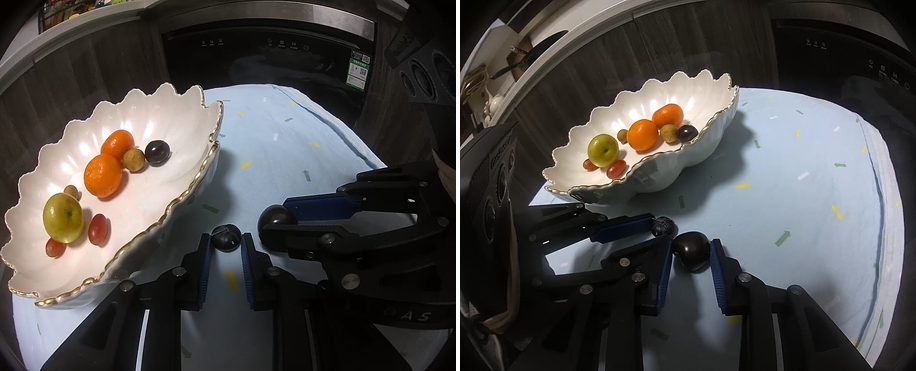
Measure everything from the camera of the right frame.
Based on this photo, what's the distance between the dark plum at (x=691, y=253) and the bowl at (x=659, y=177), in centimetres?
~6.0 centimeters
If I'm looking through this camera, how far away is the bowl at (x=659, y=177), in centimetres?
~13.0 centimeters
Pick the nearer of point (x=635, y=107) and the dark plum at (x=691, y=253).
The dark plum at (x=691, y=253)
